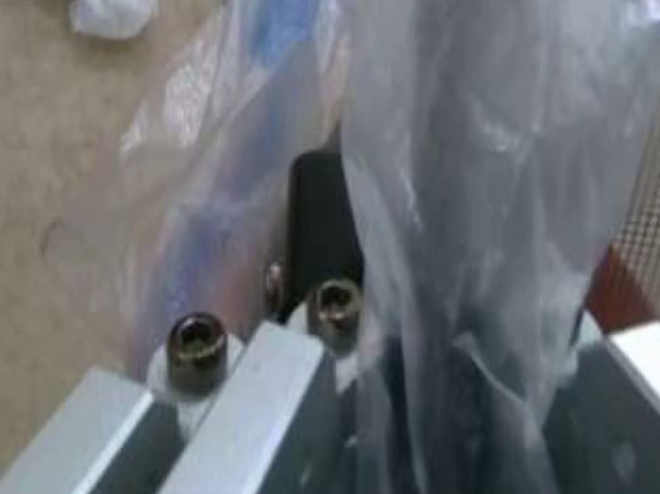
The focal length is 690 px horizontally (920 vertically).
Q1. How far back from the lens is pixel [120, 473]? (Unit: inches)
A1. 3.0 in from the camera.

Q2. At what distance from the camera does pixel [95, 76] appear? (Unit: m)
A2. Approximately 0.592 m.

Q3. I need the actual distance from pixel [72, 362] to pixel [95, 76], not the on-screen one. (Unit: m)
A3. It's about 0.196 m.

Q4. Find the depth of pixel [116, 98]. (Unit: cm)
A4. Depth: 59.4 cm.

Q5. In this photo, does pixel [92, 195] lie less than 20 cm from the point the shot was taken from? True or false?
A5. false

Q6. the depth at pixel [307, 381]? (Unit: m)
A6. Depth: 0.083 m.

